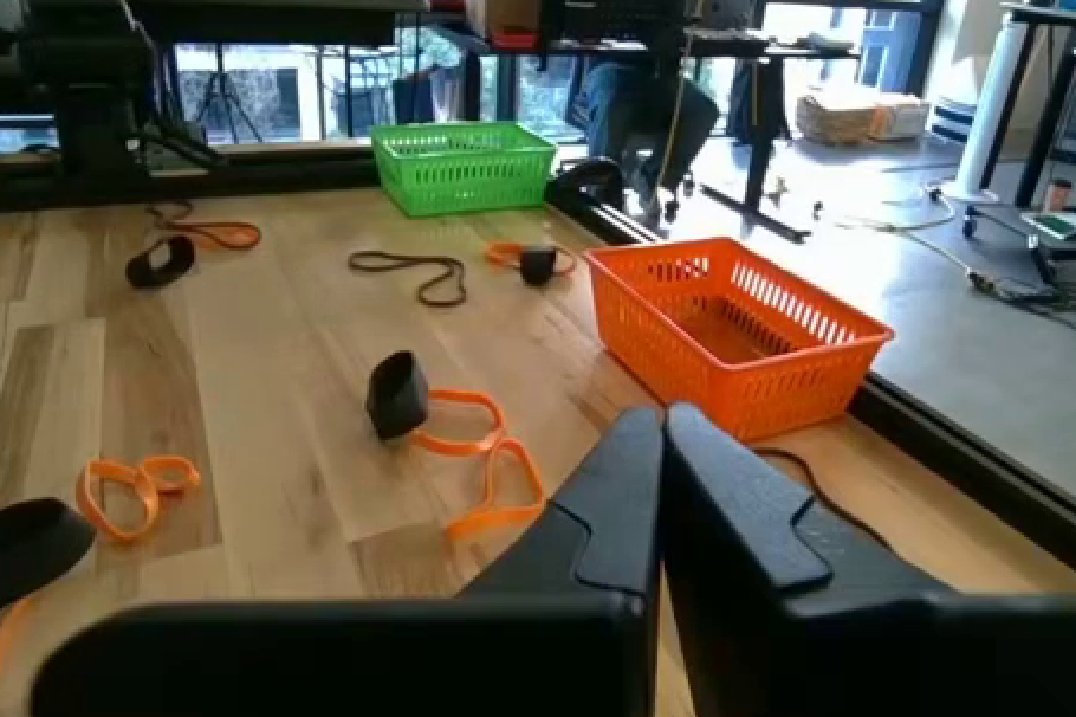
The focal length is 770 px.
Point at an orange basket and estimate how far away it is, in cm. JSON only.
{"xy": [739, 341], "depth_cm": 48.6}
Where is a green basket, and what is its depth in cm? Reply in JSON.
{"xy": [467, 166], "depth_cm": 65.6}
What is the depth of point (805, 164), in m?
4.371
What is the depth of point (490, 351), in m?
0.462
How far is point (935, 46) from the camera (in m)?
5.397
